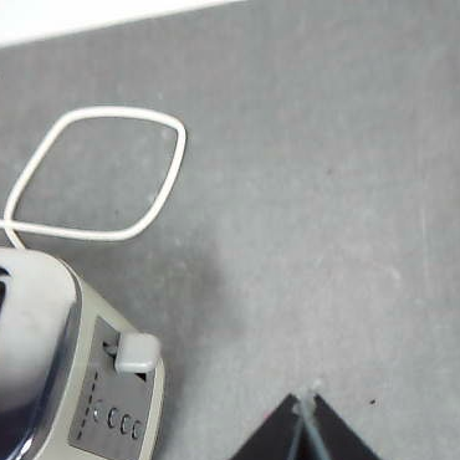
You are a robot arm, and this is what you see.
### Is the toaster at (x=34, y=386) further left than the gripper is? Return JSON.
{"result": true}

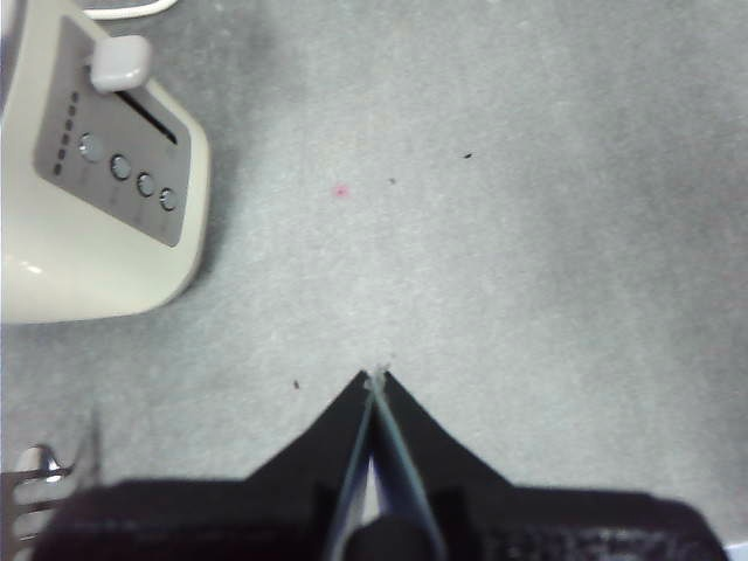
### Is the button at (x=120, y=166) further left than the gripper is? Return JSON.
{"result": true}

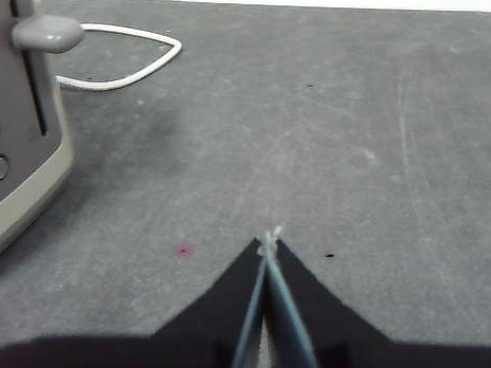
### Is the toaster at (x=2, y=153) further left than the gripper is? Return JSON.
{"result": true}

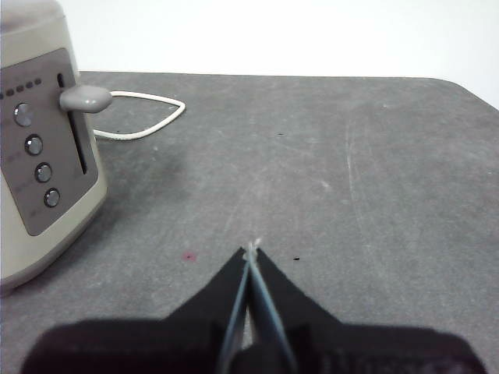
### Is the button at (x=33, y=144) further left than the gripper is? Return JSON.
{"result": true}

